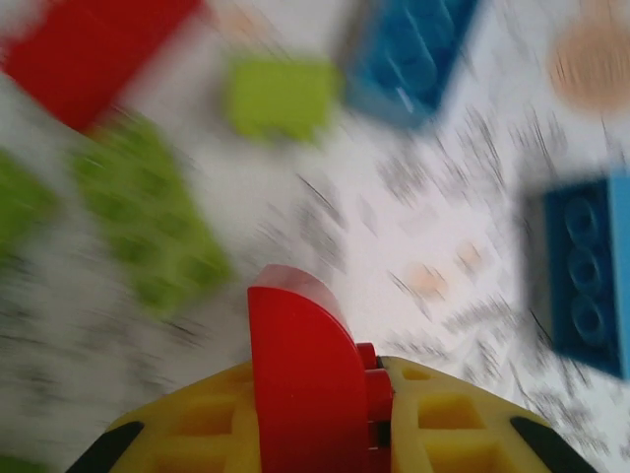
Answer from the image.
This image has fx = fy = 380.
Input: Which has the larger distance to the camera, the small red studded plastic brick at column 300, row 365 or the surface at column 134, row 240?
Output: The surface at column 134, row 240.
Input: How much distance separates the camera from the surface at column 214, row 313?
Output: Around 5.3 inches.
Input: Is the camera closer to the surface at column 206, row 109 than to the surface at column 258, row 384?
Output: No.
Input: Is it more than 3 inches from the camera to the surface at column 58, row 310?
Output: Yes.
